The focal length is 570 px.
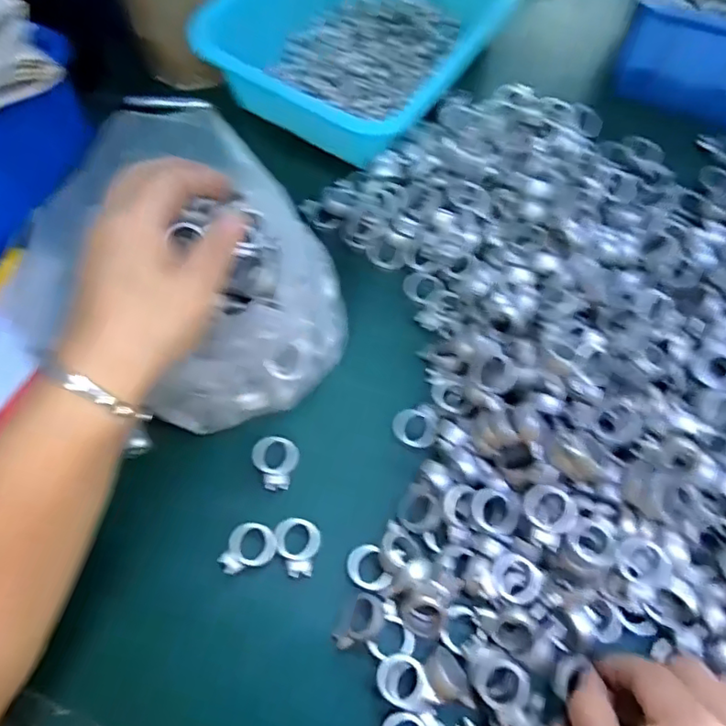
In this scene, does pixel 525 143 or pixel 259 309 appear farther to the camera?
pixel 525 143

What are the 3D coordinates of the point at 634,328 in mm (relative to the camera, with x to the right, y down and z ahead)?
(169, -20, 364)

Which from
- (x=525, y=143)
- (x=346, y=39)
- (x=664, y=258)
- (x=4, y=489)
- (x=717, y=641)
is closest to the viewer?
(x=4, y=489)

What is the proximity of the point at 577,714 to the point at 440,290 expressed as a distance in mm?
276

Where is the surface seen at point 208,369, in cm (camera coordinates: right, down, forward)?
(-9.2, 0.5, 33.8)

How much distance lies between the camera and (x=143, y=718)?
31.7 cm

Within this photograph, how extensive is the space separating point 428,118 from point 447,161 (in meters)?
0.05

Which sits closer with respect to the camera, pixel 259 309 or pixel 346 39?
pixel 259 309

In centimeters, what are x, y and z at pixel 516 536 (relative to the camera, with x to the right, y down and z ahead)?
(9.1, 10.5, 34.0)

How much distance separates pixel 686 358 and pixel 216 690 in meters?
0.35

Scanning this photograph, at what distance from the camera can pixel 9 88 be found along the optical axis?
37.6 cm

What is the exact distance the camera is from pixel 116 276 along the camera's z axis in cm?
26.1

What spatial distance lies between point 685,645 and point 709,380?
0.514ft

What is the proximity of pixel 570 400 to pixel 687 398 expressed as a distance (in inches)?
3.02

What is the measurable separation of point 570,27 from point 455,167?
360 mm

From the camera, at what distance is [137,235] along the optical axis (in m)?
0.26

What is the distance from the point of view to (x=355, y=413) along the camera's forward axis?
15.83 inches

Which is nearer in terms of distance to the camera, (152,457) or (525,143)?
(152,457)

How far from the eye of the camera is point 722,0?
1.693 ft

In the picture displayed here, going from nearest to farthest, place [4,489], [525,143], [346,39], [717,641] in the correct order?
[4,489] < [717,641] < [525,143] < [346,39]

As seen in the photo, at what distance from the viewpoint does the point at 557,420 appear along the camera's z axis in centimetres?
35.8

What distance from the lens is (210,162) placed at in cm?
33.2

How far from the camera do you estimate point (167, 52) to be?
19.36 inches
